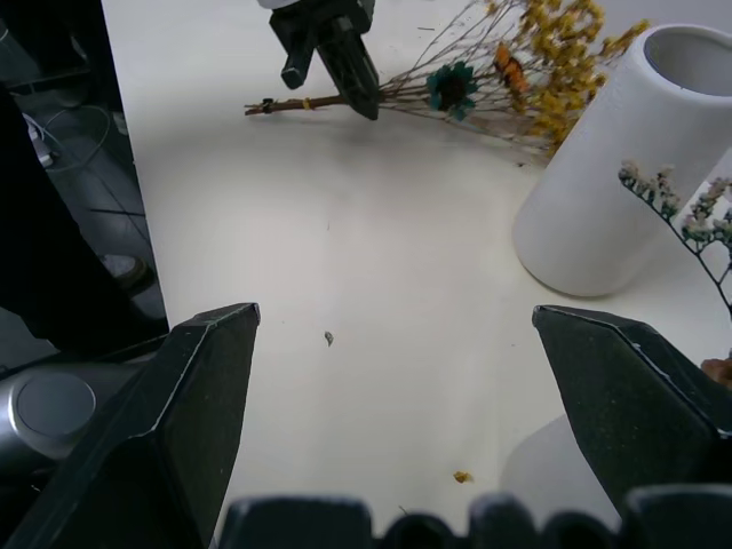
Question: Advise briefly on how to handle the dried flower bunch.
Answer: Grip the stems gently; they're brittle.

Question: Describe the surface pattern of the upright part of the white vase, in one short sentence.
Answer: It is plain white with no printed pattern.

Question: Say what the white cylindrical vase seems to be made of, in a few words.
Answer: Ceramic, by the look of it

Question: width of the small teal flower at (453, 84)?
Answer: Close to 3.6 cm.

